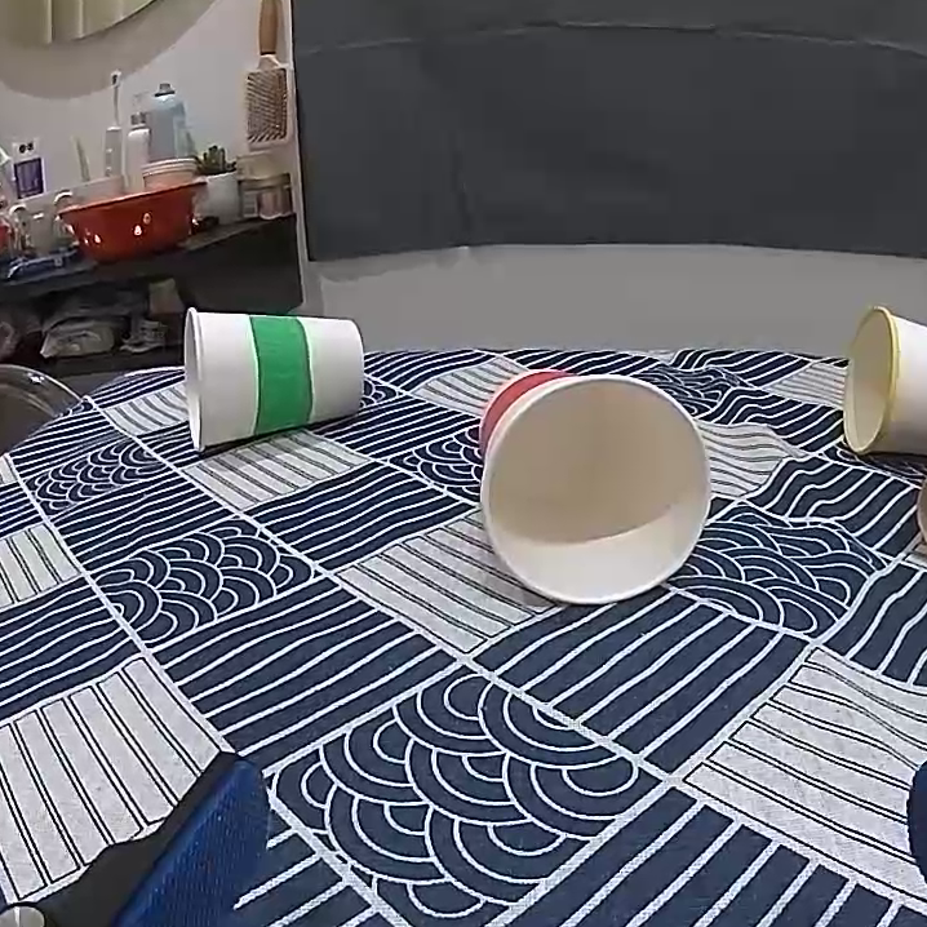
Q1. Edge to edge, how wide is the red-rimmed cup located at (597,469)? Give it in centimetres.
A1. Approximately 7 cm

